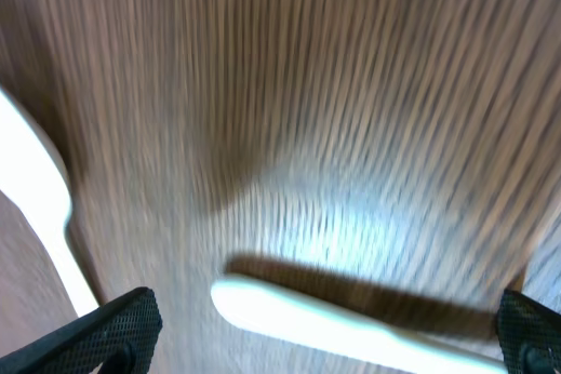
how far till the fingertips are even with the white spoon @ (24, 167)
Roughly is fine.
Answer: 4 cm.
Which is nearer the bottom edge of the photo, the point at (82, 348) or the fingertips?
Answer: The point at (82, 348).
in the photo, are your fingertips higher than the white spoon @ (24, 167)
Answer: No.
